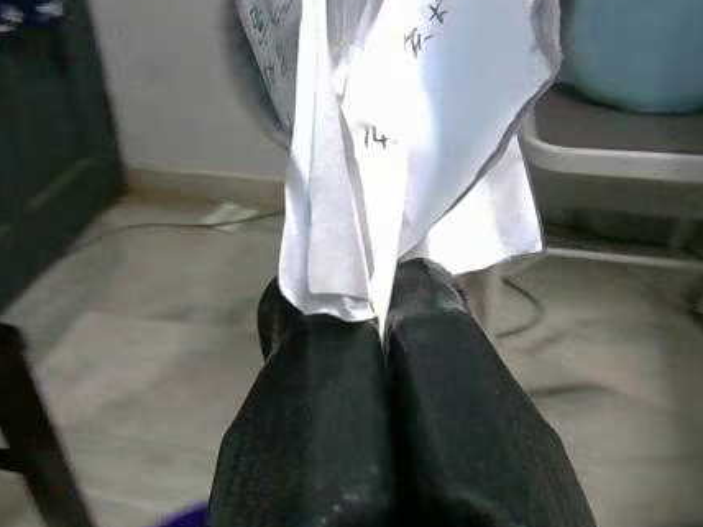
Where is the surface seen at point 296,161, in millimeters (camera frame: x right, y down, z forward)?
(-7, -13, 82)

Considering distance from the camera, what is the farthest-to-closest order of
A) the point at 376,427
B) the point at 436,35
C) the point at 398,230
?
the point at 436,35
the point at 398,230
the point at 376,427

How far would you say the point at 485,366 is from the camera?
0.07 metres

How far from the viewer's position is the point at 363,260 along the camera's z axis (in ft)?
0.25

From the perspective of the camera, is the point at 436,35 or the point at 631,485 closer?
the point at 436,35

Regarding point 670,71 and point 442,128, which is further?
point 670,71

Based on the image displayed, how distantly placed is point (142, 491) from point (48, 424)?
27.2cm

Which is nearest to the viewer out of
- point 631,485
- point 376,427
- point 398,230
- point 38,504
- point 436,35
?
point 376,427

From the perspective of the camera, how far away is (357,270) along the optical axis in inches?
3.00

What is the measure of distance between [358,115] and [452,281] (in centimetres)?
2.7

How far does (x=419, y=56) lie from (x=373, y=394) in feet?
0.19

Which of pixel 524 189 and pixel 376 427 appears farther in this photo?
pixel 524 189

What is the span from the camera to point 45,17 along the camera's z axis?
1.18 m

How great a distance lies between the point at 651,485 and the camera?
0.97 m

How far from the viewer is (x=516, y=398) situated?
0.221ft

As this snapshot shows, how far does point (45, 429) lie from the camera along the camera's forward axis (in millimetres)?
730

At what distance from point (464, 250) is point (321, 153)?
38 mm

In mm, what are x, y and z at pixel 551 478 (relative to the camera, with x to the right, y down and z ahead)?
(18, 19, 62)

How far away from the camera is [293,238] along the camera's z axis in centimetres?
7.8

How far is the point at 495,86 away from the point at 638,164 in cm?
95.3

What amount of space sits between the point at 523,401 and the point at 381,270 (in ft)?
0.07

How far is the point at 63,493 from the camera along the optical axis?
769mm

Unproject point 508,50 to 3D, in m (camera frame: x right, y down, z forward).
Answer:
(0.024, -0.033, 0.105)
